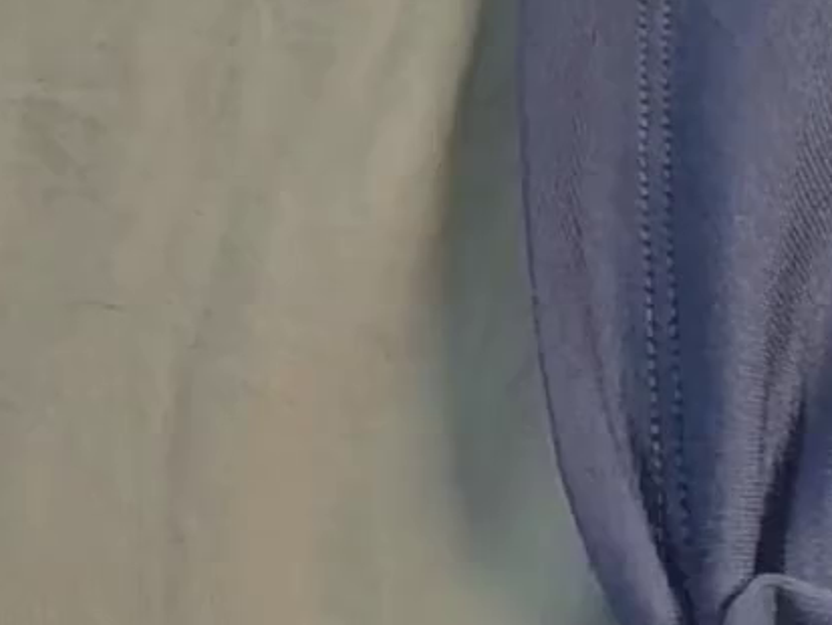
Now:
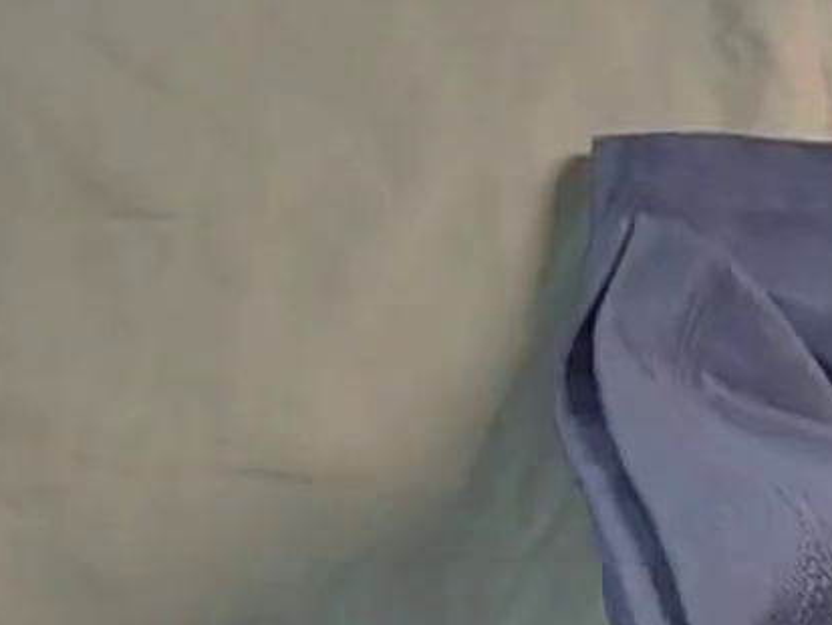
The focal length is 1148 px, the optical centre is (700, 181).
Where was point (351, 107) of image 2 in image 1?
out of view
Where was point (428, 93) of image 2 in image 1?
out of view
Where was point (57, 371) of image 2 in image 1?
out of view
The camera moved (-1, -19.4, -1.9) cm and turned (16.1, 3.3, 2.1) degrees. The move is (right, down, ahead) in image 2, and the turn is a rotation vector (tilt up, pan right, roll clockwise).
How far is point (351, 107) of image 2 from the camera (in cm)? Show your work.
Match in image 1: out of view, so can't triangulate
Depth ~ 38.0 cm
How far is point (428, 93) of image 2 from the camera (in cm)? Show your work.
Match in image 1: out of view, so can't triangulate
Depth ~ 38.6 cm
